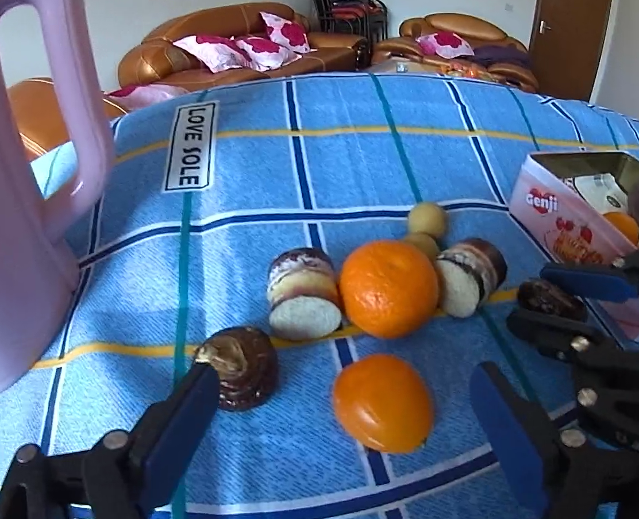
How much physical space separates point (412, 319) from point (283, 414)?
6.8 cm

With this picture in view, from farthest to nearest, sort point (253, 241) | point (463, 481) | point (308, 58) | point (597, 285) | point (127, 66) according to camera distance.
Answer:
point (308, 58), point (127, 66), point (253, 241), point (597, 285), point (463, 481)

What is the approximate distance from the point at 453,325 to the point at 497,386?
82mm

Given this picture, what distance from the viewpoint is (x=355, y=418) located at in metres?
0.11

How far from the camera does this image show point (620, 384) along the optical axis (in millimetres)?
90

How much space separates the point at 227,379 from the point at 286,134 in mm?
186

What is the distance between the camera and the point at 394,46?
281.1 cm

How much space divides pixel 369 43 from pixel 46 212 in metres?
3.74

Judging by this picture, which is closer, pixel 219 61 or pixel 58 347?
pixel 58 347

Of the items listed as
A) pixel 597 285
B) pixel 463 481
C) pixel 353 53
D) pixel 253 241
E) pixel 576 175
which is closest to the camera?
pixel 463 481

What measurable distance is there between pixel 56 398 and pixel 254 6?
320.4cm

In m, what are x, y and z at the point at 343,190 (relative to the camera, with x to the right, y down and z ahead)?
(0.016, -0.046, 0.230)

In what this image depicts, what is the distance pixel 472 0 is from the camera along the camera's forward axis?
2.85 m

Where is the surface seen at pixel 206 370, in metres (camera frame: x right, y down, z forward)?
(-0.035, 0.033, 0.099)

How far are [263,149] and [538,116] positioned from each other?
0.29 meters

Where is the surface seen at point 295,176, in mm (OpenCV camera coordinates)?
(-16, -56, 230)

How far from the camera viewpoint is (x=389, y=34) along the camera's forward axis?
3.48 metres

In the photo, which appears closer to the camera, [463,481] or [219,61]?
[463,481]

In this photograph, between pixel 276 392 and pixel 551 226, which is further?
pixel 551 226

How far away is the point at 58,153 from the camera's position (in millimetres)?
258

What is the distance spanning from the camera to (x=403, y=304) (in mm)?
144

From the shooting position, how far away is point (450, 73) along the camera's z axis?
170.1cm

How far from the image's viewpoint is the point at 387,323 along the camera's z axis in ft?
0.48
